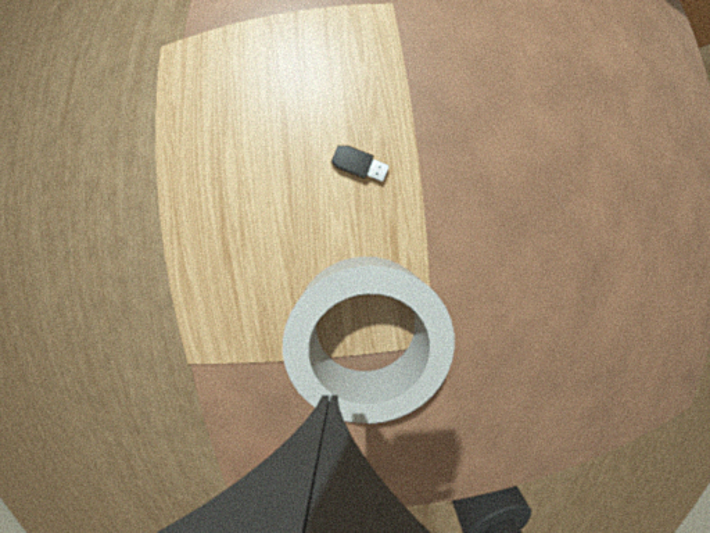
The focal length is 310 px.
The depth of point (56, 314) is 86.9 centimetres.
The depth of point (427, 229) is 22.8 centimetres.
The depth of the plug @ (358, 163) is 20.9 centimetres.
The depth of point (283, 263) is 22.7 centimetres.
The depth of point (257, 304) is 23.1 centimetres.
